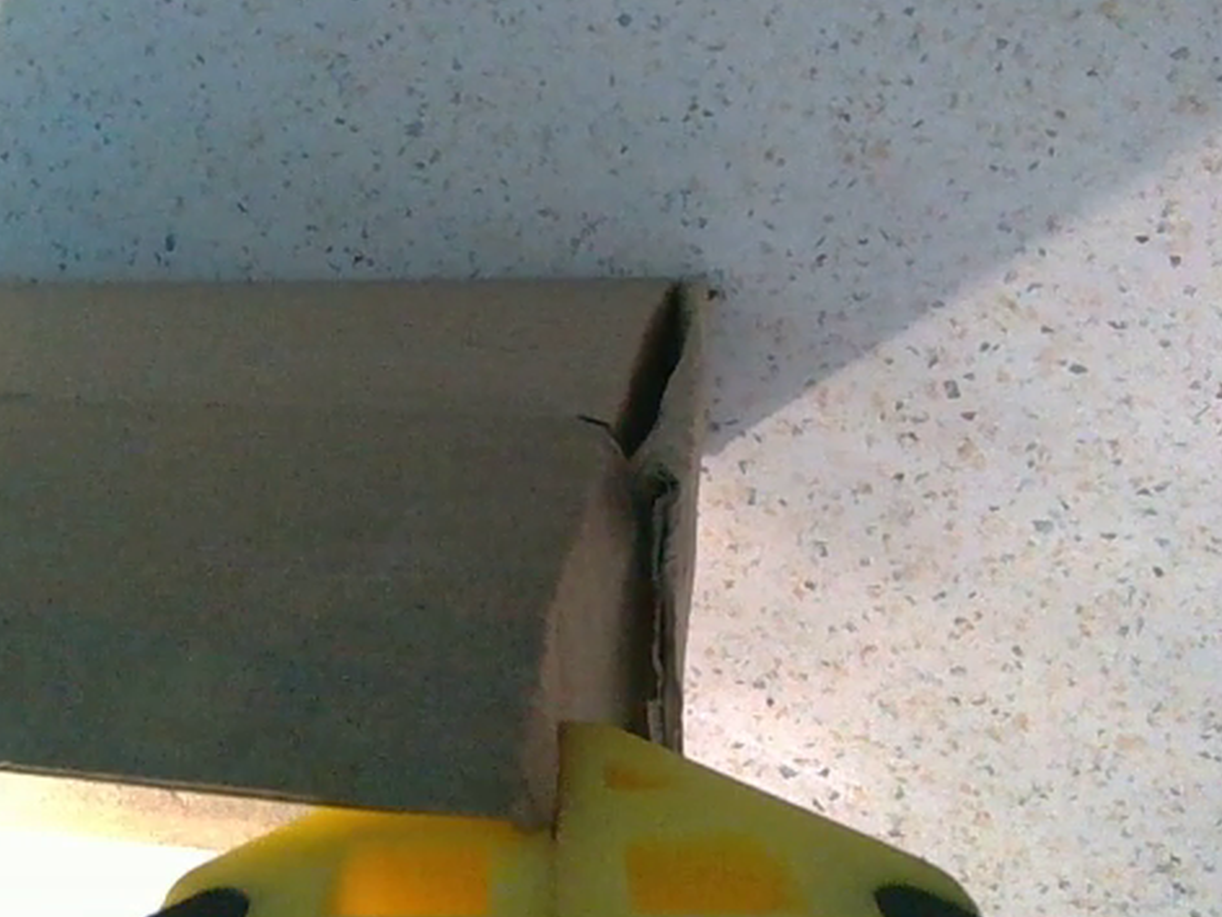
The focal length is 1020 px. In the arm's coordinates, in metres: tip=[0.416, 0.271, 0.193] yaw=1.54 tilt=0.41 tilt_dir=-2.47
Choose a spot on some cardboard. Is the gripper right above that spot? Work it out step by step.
Cardboard: pixel (255, 540)
Going straight down, the gripper lands at: (630, 644)
Error right in the picture ≈ -0.035 m
Error up in the picture ≈ 0.019 m
Picture right, in the arm's axes = (cos(yaw), sin(yaw)) = (cos(1.54), sin(1.54)) = (0.031, 1.000)
Picture up, in the arm's axes = (-sin(yaw), cos(yaw)) = (-1.000, 0.031)
Move = error right * picture right + error up * picture up = -0.035 * (0.031, 1.000) + 0.019 * (-1.000, 0.031) = (-0.020, -0.034) m
Target = tip + move = (0.416, 0.271) + (-0.020, -0.034) = (0.396, 0.237) m
Distance to move = sqrt((-0.020)^2 + (-0.034)^2) = 0.039 m
Lined up (within 0.02 m)? 0.039 >= 0.02, so no
